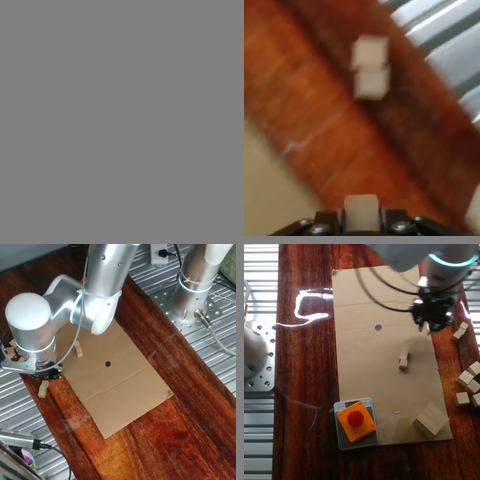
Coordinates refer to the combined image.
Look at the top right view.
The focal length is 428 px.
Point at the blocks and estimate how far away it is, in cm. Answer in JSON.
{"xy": [370, 68], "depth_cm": 29.3}
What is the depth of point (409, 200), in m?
0.312
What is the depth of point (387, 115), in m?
0.311
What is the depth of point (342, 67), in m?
0.309
